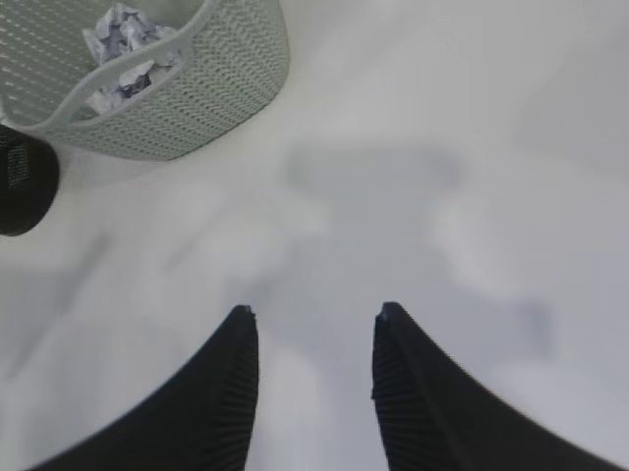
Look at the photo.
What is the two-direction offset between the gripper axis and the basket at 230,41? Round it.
Move 1 in left and 2 in up.
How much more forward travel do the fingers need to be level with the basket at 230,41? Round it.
Something like 6 in.
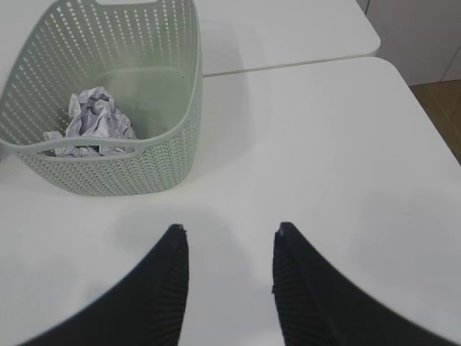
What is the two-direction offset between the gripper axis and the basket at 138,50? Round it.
Move 4 in left and 1 in up.
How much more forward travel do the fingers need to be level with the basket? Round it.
Something like 13 in.
